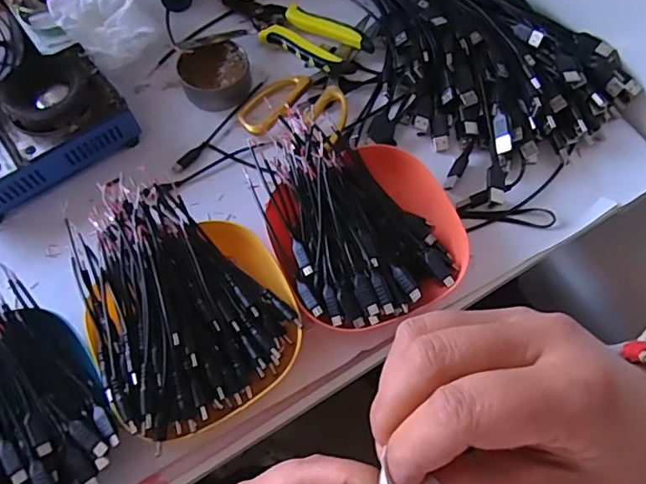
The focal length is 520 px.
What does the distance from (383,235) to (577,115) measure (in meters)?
0.202

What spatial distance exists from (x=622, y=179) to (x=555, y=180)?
0.054 metres

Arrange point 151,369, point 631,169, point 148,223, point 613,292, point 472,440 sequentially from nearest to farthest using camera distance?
point 472,440, point 151,369, point 148,223, point 631,169, point 613,292

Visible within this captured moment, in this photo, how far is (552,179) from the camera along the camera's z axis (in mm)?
438

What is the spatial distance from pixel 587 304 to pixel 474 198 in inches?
13.38

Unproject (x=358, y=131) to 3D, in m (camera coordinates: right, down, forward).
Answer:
(0.032, -0.097, 0.458)

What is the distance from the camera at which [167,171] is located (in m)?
0.454

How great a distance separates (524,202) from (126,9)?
38.8cm

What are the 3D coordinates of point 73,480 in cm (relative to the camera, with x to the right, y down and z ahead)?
(-15.2, 14.6, 32.9)

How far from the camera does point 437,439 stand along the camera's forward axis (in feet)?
0.521

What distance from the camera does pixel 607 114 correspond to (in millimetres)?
446

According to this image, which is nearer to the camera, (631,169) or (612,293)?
(631,169)

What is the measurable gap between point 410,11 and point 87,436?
442 mm

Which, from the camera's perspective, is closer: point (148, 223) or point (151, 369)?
point (151, 369)

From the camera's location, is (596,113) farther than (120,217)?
Yes

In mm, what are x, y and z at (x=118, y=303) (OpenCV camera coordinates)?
(-141, 43, 371)

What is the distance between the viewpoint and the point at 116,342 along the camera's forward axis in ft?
1.185

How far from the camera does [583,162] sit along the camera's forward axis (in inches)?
17.35

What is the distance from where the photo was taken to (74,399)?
13.64 inches

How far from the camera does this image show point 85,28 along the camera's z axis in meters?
0.491

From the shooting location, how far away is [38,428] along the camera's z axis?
33.5 centimetres

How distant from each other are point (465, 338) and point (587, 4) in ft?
1.320

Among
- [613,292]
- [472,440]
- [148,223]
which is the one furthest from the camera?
[613,292]
